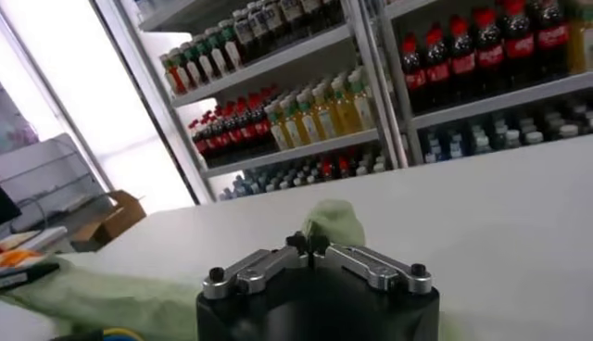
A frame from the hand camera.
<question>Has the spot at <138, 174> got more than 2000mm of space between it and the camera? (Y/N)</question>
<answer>Y.</answer>
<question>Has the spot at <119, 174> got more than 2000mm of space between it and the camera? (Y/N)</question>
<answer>Y.</answer>
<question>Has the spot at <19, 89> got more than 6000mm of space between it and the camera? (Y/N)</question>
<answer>N.</answer>
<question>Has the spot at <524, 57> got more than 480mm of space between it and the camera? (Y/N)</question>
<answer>Y.</answer>
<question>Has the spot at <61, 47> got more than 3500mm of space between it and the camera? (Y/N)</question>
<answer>N.</answer>
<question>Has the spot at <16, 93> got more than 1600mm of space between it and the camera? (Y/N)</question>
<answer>Y.</answer>
